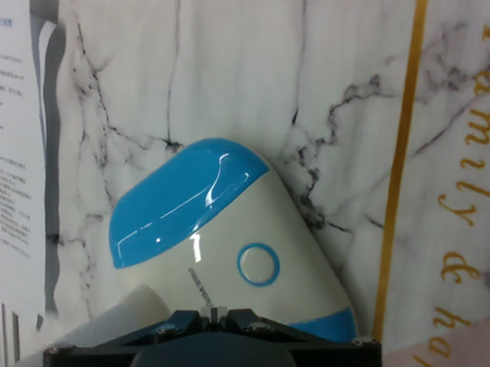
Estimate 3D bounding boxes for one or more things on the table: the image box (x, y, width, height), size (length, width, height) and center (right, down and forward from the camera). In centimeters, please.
1. blue and white hair dryer: [110, 139, 246, 203]; [16.9, 10.7, 3.5]; [-1.5, 2.8, 30.2] cm

